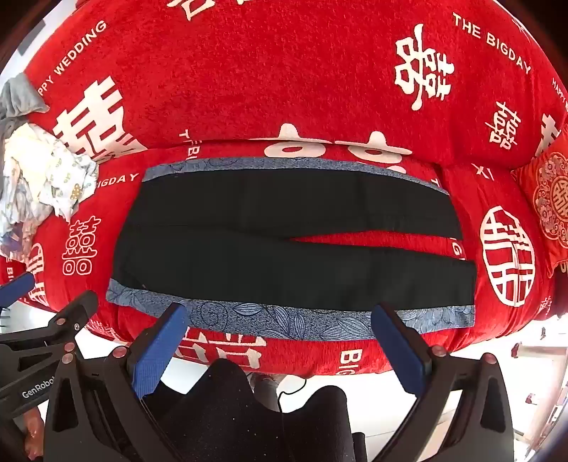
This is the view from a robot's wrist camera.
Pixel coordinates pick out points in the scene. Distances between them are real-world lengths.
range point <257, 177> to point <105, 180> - 459 millimeters.
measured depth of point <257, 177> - 392 millimeters.
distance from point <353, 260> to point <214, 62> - 413 millimeters.
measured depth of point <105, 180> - 460 millimeters.
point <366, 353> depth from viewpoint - 302 millimeters.
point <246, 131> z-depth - 403 millimeters.
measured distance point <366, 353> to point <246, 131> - 463 millimeters.
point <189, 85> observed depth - 316 millimeters.
